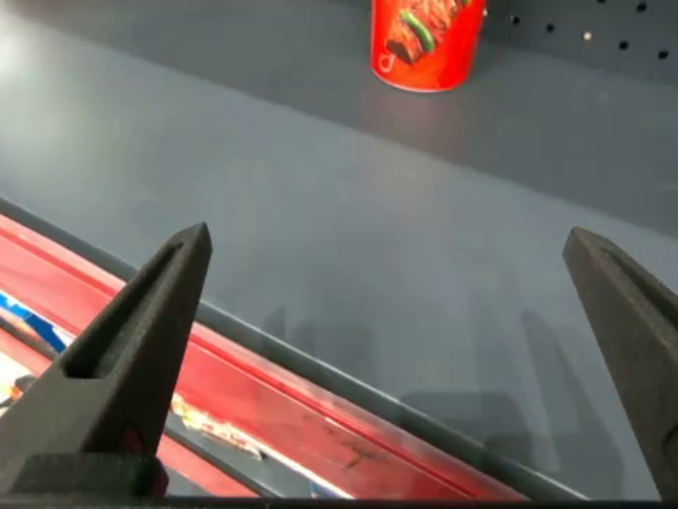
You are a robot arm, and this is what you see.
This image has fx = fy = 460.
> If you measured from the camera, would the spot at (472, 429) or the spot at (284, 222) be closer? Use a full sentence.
In this photo, of the spot at (472, 429) and the spot at (284, 222), the one closer to the camera is the spot at (472, 429).
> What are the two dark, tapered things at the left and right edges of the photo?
The gripper's fingers.
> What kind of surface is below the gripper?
A grey shelf with a red front edge.
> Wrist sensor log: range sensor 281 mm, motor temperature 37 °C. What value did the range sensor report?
The range sensor reported 281 mm.
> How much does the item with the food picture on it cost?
Can't tell from the photo.
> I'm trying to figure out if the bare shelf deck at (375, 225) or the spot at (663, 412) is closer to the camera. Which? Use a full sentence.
When the bare shelf deck at (375, 225) and the spot at (663, 412) are compared by distance to the camera, the closer is the spot at (663, 412).
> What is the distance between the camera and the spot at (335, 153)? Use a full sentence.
Looking through the camera, the spot at (335, 153) is about 0.301 m away.
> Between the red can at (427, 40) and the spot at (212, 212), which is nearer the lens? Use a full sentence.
Between the spot at (212, 212) and the red can at (427, 40), the one that comes first in depth is the spot at (212, 212).
